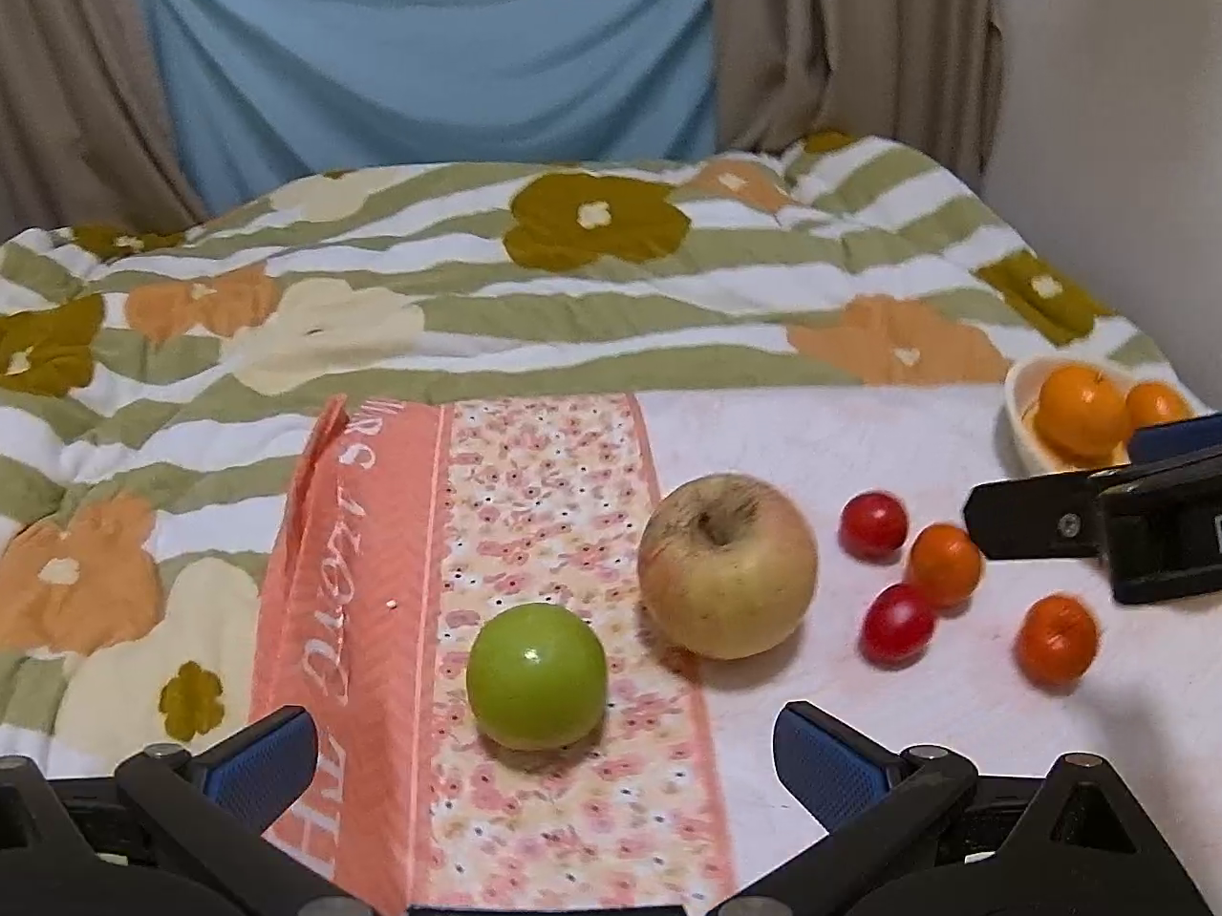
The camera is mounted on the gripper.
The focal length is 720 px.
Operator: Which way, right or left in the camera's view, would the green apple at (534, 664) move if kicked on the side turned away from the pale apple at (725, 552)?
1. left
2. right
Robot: 2. right
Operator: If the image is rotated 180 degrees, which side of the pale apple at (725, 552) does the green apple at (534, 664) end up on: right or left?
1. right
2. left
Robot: 1. right
